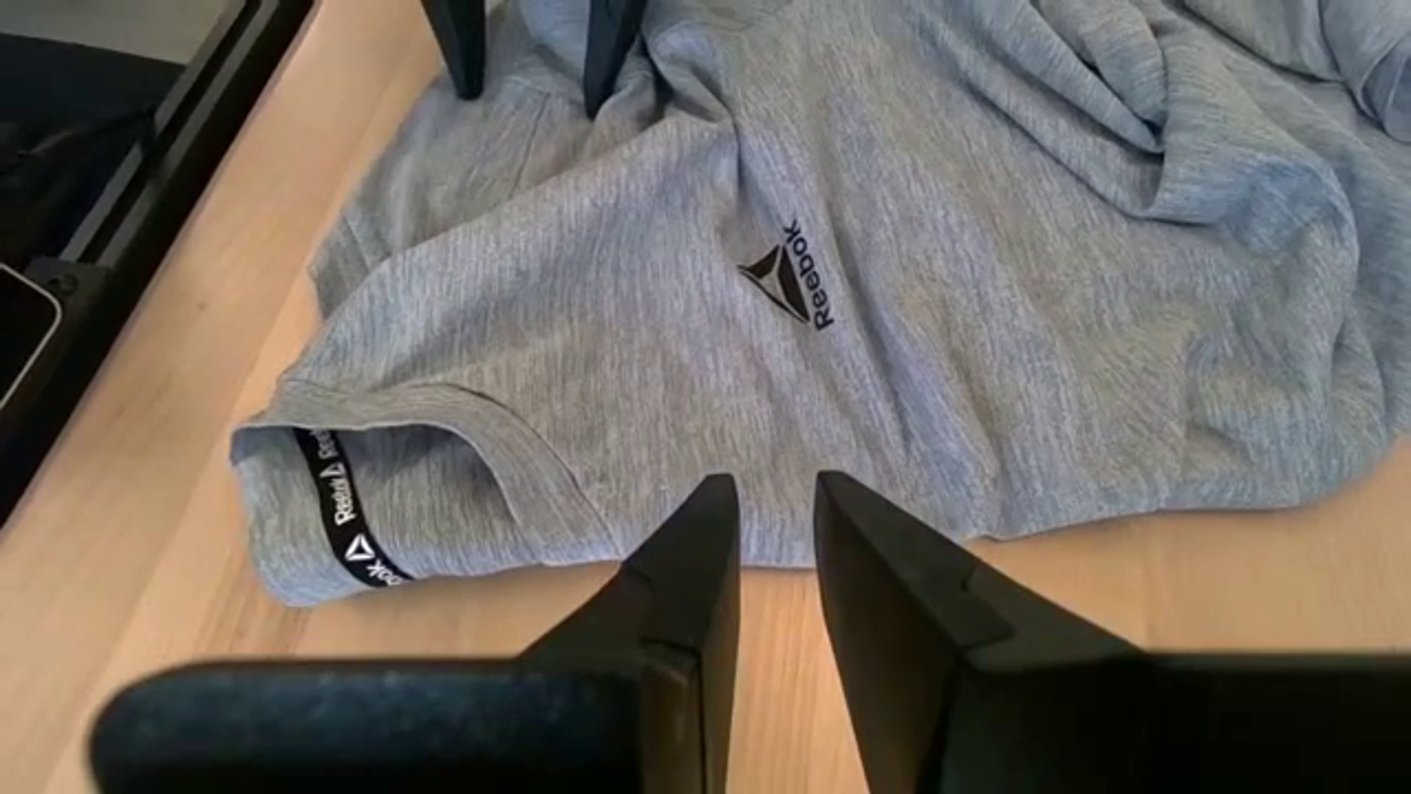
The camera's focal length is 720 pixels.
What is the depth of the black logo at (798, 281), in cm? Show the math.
Physical size ≈ 3.1 cm
Edge pixels: (772, 251), (833, 321)
Apparent size = √((833 − 772)² + (321 − 251)²) = 93 px
Depth = focal length × physical size / apparent size = 720 × 3.1 / 93 = 24.0 cm
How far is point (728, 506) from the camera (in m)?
0.092
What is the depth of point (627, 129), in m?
0.258
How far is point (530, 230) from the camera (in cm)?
21.6
